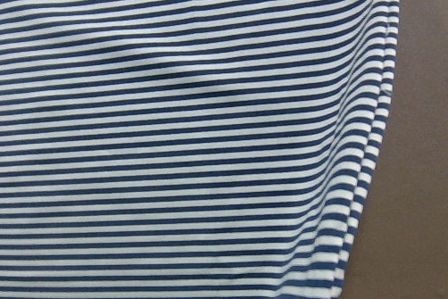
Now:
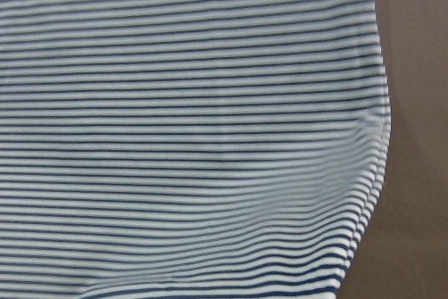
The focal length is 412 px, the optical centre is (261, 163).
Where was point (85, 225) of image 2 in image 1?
out of view
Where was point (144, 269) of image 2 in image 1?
out of view
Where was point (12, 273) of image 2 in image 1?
out of view
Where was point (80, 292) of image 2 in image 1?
out of view
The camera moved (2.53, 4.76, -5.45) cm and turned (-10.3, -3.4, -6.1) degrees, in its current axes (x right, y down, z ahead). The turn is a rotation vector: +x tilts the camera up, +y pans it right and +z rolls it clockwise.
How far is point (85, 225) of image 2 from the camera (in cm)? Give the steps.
Same point in image 1: out of view, so can't triangulate
Depth ≈ 29.9 cm
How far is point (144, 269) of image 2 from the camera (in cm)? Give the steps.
Same point in image 1: out of view, so can't triangulate
Depth ≈ 27.1 cm
